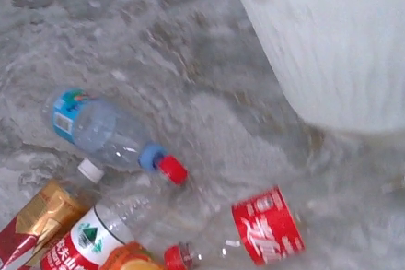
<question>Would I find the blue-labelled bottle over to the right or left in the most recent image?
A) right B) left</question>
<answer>B</answer>
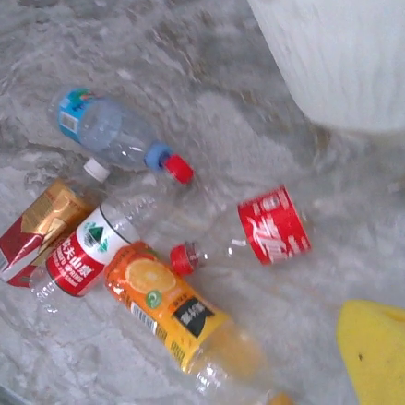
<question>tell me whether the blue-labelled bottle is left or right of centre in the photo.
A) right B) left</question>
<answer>B</answer>
